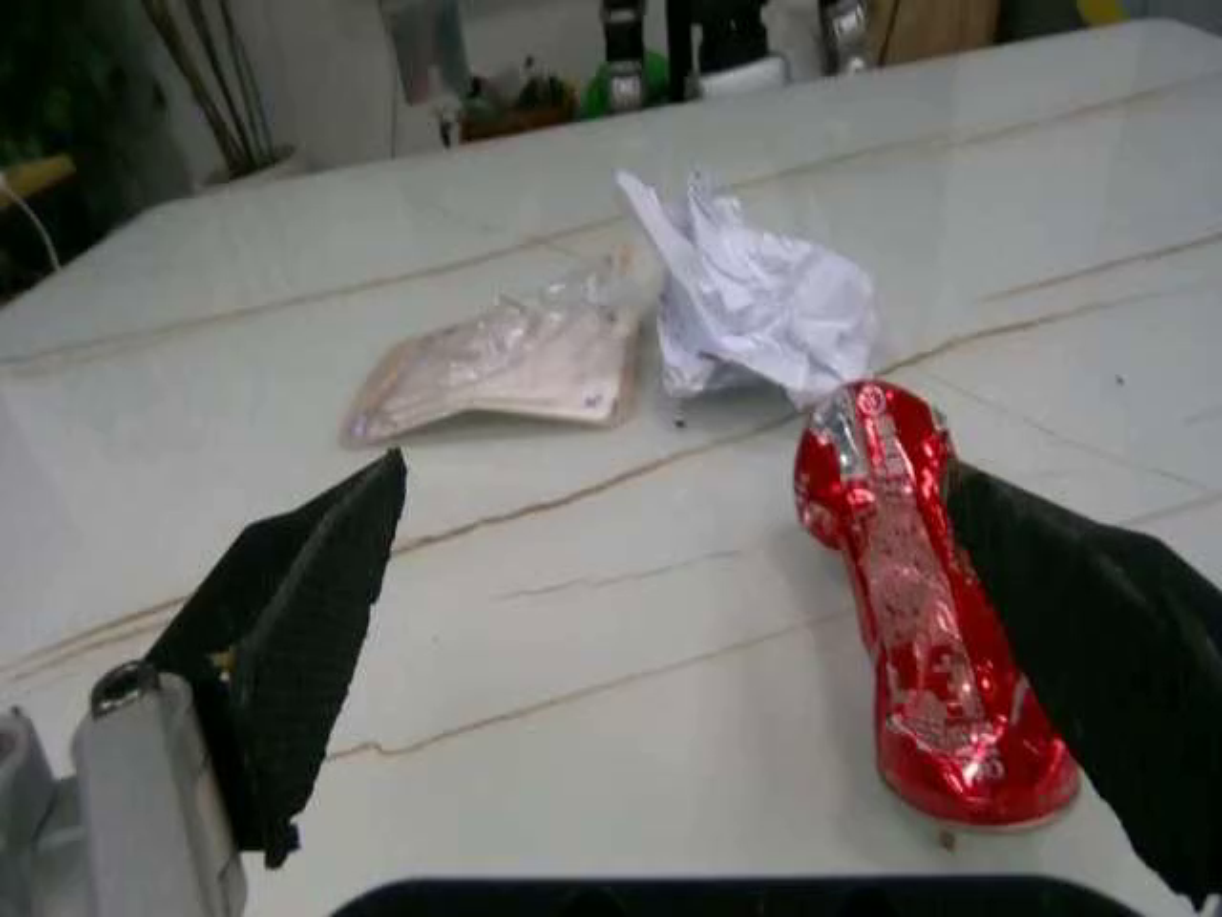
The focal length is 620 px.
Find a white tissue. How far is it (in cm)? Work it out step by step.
Location: (774, 306)
Edges: (665, 289), (871, 289)
Span in the image = 871 - 665 = 206 px
Physical span: about 11.3 cm
Distance = focal length * physical span / span in the image = 620 * 11.3 / 206 = 34.0 cm
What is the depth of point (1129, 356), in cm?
30.7
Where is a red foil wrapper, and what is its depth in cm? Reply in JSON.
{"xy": [969, 746], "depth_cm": 15.8}
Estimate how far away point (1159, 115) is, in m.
0.48
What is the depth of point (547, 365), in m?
0.39
